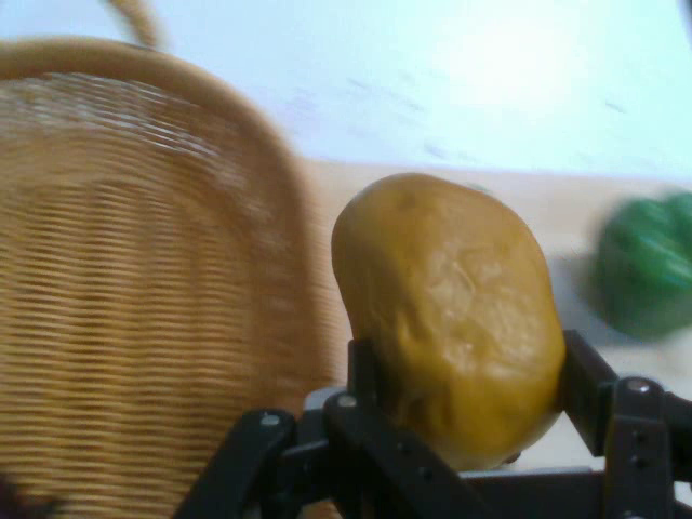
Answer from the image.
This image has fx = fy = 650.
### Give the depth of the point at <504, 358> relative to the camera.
0.153 m

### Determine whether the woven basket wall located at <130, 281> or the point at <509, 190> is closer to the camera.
the woven basket wall located at <130, 281>

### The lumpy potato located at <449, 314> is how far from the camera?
0.155 m

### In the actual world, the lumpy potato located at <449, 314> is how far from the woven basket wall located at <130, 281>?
0.234 m

